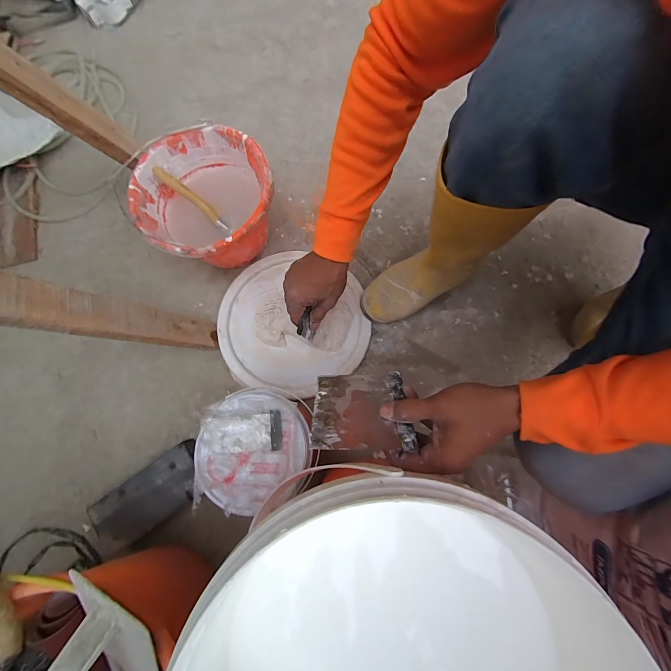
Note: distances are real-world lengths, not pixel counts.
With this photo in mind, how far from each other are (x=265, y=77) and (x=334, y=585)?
1122 mm

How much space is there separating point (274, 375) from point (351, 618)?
0.403 metres

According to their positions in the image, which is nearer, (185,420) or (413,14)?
(413,14)

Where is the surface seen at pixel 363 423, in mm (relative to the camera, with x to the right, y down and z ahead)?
(29, 91, 318)

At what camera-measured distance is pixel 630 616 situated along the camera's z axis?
0.308 meters

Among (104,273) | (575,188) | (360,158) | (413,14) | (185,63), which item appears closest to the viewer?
(575,188)

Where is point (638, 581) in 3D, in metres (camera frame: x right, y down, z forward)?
(0.300, 0.243, 0.303)

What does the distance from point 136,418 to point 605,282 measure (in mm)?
954

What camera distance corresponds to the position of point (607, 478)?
0.989ft

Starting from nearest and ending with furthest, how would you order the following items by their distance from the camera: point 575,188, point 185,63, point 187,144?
point 575,188 < point 187,144 < point 185,63

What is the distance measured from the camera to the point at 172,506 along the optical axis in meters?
0.507

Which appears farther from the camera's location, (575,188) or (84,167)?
(84,167)

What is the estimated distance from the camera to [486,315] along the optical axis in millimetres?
608

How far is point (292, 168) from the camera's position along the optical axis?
0.707 metres

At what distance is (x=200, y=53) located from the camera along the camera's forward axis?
0.796 m

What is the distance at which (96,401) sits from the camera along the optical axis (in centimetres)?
59.5

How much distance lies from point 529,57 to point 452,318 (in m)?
0.463

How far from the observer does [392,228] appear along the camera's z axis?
66.7 centimetres

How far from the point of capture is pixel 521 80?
191 millimetres

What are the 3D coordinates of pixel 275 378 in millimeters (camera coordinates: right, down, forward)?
(-115, 82, 584)

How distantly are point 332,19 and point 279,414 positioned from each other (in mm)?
1046

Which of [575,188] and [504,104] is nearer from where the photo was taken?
[504,104]

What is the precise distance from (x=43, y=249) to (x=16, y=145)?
0.839ft
